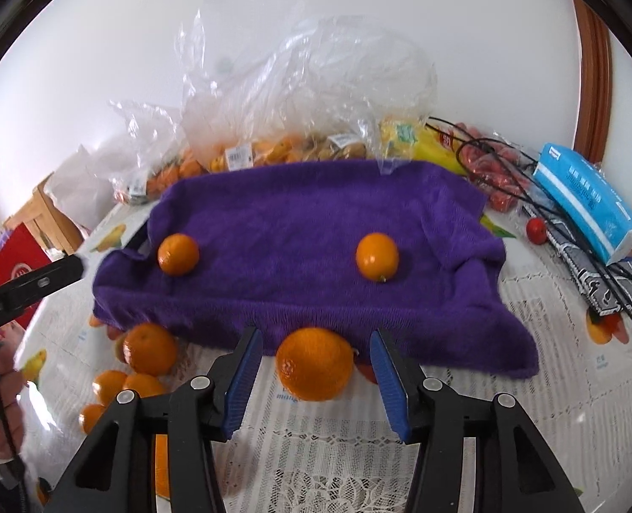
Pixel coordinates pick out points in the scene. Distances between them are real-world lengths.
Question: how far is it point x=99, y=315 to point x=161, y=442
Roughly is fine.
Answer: about 7 inches

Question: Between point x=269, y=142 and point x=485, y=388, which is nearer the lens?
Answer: point x=485, y=388

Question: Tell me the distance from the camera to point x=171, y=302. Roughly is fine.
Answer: about 6 inches

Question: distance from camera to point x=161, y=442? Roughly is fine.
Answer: about 4 inches

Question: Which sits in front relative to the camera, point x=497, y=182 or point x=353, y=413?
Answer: point x=353, y=413

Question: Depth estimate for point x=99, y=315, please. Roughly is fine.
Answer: about 8 inches

